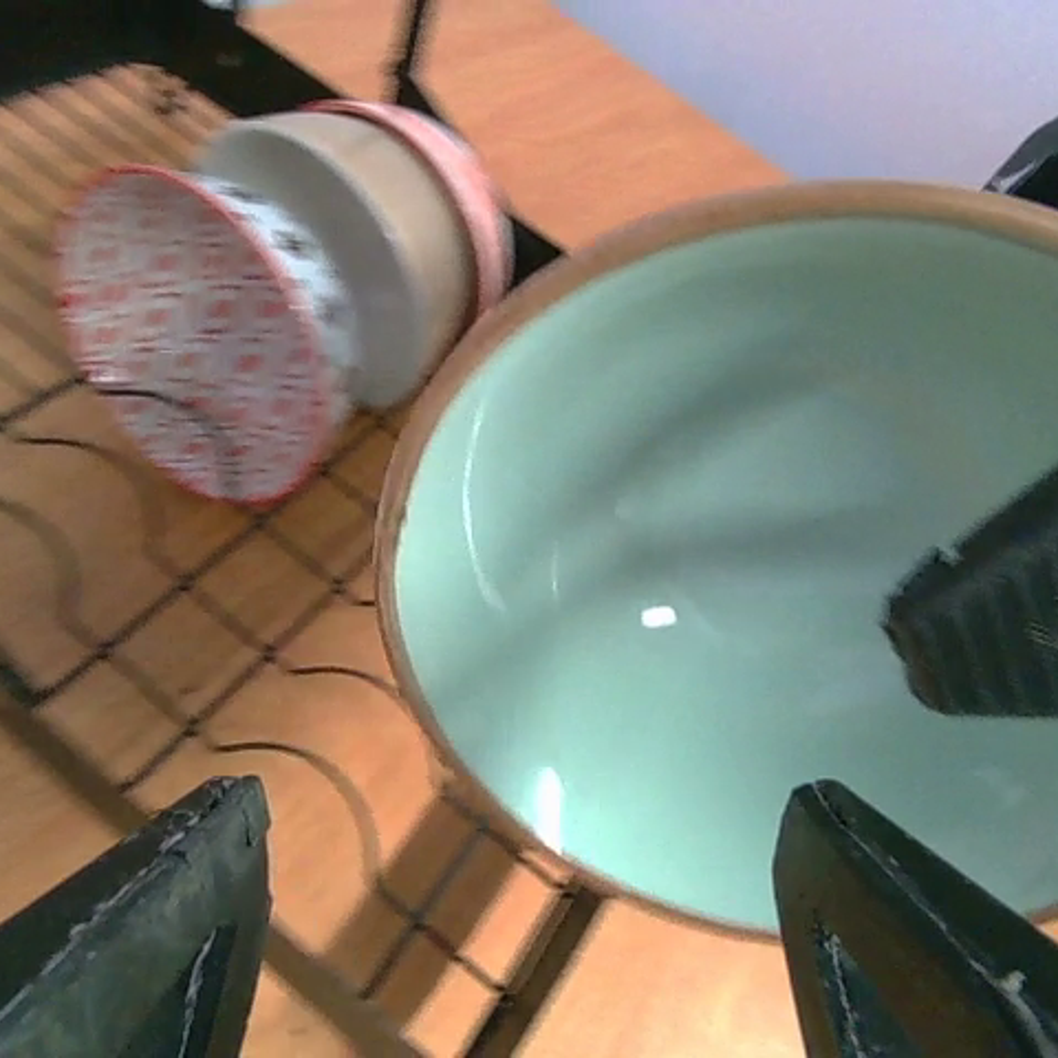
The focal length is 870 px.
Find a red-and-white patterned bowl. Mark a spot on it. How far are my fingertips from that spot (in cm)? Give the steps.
Where the fingertips would meet: at (523, 828), depth ≈ 9.5 cm
Red-and-white patterned bowl: at (208, 309), depth ≈ 32.9 cm
Ahead = object depth − fingertip depth = 32.9 − 9.5 = 23.4 cm
Right of the fingertips ≈ -11.9 cm
Down from the fingertips ≈ -11.5 cm
Distance = √(ahead² + right² + down²) = √(23.4² + (-11.9)² + (-11.5)²) = 28.7 cm
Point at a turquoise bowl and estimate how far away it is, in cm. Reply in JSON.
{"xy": [668, 479], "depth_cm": 14.2}
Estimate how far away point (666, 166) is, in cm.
60.0
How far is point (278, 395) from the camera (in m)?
0.331
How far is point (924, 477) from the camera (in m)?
0.127
